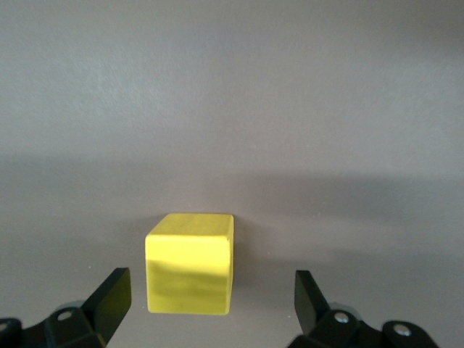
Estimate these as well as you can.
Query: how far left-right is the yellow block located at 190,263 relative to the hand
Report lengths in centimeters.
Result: 1.5 cm to the left
